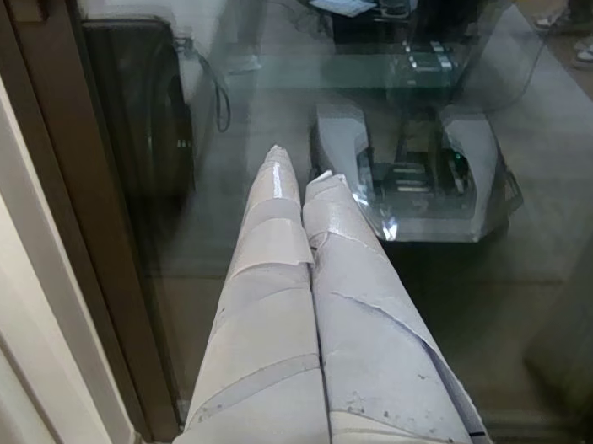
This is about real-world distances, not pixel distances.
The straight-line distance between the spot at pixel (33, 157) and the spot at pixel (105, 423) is 568mm.
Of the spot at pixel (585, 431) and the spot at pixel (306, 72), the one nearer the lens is the spot at pixel (306, 72).
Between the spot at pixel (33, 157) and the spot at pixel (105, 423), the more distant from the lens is the spot at pixel (105, 423).
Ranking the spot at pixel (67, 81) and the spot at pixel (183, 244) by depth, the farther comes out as the spot at pixel (183, 244).
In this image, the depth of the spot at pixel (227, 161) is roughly 711mm.
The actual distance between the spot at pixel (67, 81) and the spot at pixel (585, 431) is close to 1190mm.
